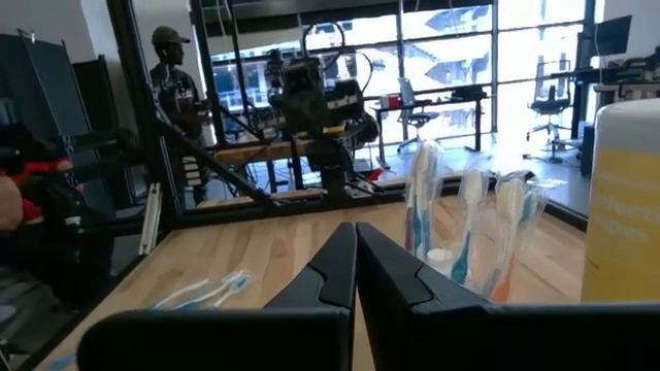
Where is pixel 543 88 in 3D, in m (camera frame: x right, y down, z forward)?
(2.710, -1.181, 4.181)

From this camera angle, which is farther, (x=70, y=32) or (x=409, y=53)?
(x=409, y=53)

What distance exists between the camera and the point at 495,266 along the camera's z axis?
242 millimetres

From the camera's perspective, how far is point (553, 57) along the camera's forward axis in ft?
13.85

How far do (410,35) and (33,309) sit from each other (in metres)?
4.44

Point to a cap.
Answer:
[167, 35]

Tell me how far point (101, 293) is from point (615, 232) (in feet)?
2.02

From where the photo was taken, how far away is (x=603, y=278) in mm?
281

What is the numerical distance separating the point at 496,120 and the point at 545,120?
57.0 cm

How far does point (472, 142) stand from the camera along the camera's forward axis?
4372 millimetres

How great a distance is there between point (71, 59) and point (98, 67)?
0.762ft

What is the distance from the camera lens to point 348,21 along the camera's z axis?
408.3 centimetres

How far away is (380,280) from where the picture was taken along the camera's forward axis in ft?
0.25

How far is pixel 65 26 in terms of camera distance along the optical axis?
9.933ft

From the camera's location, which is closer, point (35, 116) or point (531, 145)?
point (35, 116)

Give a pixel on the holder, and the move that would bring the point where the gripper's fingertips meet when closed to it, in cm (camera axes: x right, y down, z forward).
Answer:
[440,260], offset (8.7, 4.9, 18.2)

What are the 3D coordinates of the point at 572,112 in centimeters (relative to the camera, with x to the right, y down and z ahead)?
(278.3, -78.8, 378.1)

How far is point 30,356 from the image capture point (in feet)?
1.21

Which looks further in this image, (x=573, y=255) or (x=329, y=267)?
(x=573, y=255)
